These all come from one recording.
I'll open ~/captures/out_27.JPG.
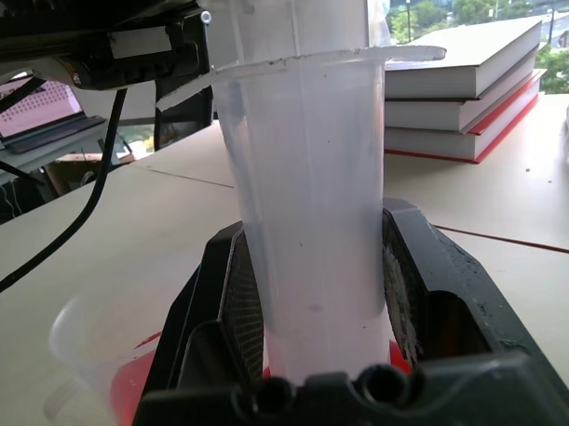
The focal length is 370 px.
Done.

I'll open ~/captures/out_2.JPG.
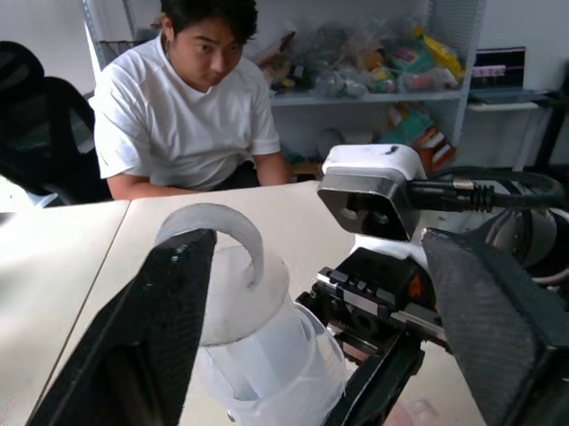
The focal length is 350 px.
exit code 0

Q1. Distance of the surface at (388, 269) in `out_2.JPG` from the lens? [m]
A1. I'd say 0.171 m.

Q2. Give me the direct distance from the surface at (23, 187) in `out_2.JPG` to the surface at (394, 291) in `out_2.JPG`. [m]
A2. Straight line: 1.017 m.

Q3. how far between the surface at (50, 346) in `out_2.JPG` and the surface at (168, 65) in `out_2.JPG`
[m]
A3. 0.682 m or so.

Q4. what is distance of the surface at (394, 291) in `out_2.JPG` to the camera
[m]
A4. The camera is 0.157 m from the surface at (394, 291) in `out_2.JPG`.

